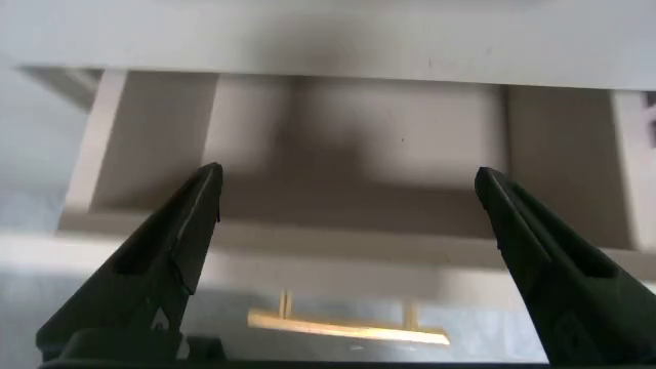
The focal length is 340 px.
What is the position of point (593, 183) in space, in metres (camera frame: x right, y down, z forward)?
(0.171, 0.000, 0.213)

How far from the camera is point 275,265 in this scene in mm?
176

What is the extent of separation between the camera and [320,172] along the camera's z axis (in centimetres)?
33.2

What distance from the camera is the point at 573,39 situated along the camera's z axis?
0.423 feet

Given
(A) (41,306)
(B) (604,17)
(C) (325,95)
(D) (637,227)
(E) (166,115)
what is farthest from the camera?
(A) (41,306)

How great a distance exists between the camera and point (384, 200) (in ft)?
1.06

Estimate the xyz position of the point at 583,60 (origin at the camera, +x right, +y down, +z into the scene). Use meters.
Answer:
(0.108, -0.052, 0.141)

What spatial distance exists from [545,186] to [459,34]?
0.635 feet

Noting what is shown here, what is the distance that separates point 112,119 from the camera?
203 mm

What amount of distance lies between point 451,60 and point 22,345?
0.94 metres

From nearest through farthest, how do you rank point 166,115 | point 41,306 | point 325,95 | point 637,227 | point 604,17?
point 604,17
point 637,227
point 166,115
point 325,95
point 41,306

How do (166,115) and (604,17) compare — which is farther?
(166,115)

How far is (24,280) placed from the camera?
713mm

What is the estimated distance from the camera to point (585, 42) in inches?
5.13

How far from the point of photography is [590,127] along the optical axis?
219 mm

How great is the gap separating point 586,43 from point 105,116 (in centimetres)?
24.8

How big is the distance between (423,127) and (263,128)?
16.4cm

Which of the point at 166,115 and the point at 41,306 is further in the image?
the point at 41,306

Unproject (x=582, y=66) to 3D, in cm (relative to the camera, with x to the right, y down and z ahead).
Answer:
(11.1, -5.1, 14.4)

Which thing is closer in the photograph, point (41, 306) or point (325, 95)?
point (325, 95)

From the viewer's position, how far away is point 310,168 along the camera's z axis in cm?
33.4

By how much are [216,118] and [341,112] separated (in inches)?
5.11

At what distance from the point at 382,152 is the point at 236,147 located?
0.15 metres
